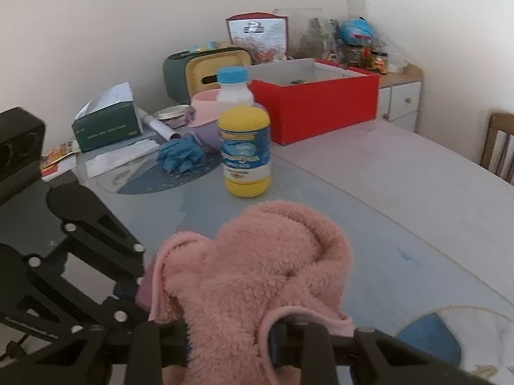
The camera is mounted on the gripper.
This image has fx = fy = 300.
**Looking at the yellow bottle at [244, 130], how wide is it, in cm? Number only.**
6.1

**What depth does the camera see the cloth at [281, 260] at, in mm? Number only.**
126

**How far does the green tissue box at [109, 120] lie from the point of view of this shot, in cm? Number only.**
58.1

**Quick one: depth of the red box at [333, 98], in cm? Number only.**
50.7

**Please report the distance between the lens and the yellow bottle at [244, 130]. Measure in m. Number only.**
0.335

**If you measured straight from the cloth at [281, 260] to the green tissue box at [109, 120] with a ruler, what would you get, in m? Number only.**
0.598

